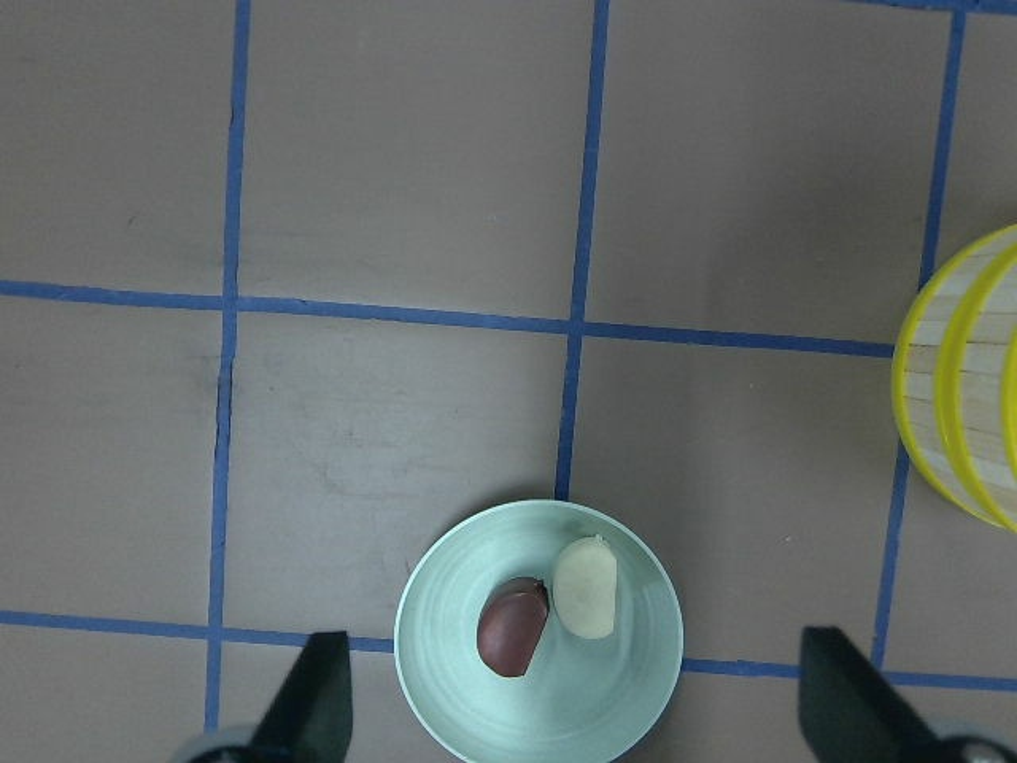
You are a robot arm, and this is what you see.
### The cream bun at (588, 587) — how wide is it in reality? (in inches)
1.8

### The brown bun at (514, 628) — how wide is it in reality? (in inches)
1.7

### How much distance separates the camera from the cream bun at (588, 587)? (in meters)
0.506

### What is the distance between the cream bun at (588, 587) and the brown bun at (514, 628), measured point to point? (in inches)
2.3

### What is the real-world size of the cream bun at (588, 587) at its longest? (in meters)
0.068

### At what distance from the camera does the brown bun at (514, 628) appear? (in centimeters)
49.1

